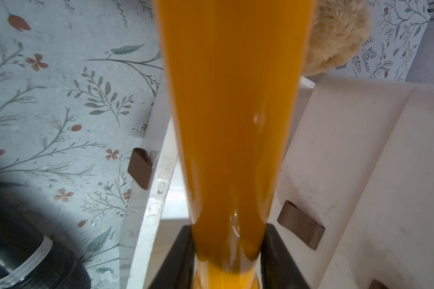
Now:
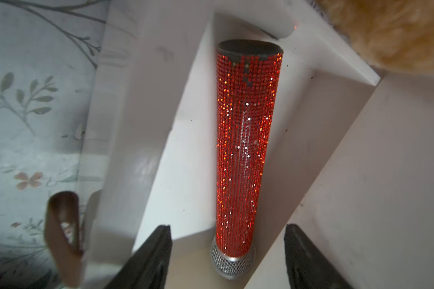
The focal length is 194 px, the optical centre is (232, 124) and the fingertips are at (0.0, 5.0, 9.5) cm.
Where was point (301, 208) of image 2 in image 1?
[280, 173]
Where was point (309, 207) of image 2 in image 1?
[284, 171]
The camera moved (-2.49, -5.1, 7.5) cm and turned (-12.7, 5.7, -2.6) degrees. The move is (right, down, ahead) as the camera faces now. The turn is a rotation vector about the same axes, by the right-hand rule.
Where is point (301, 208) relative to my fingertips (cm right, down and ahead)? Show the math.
Same point in image 1: (280, 173)
Lens distortion: small
With the camera's turn undone = (280, 173) rotated by (12.7, -5.7, 2.6) degrees = (258, 130)
Parallax in y = 130 − 208 = -78 px
Pixels from centre = 130 − 124 = 6 px
Depth = (focal length × move down − pixels from centre × move ahead) / parallax = (194 × (-5.1) − 6 × 7.5) / (-78) = (-989.4 − 45) / (-78) = -1034.4 / (-78) = 13.3 cm
Right of the camera ≈ 4.8 cm
Down from the camera ≈ 5.4 cm
From the fingertips = (right, down, depth) − fingertips = (4.8, 5.4, 13.3) − (0.0, 5.0, 9.5) = (4.8, 0.4, 3.8) cm
Would the fingertips close on that exact spot? no
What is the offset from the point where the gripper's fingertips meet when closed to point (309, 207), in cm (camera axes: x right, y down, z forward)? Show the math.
Same point in image 1: (284, 171)
Lens distortion: small
With the camera's turn undone = (284, 171) rotated by (12.7, -5.7, 2.6) degrees = (261, 128)
Parallax in y = 128 − 207 = -79 px
Pixels from centre = 128 − 124 = 4 px
Depth = (focal length × move down − pixels from centre × move ahead) / parallax = (194 × (-5.1) − 4 × 7.5) / (-79) = (-989.4 − 30) / (-79) = -1019.4 / (-79) = 12.9 cm
Right of the camera ≈ 5.1 cm
Down from the camera ≈ 5.2 cm
From the fingertips = (right, down, depth) − fingertips = (5.1, 5.2, 12.9) − (0.0, 5.0, 9.5) = (5.1, 0.2, 3.4) cm
Would the fingertips close on that exact spot? no
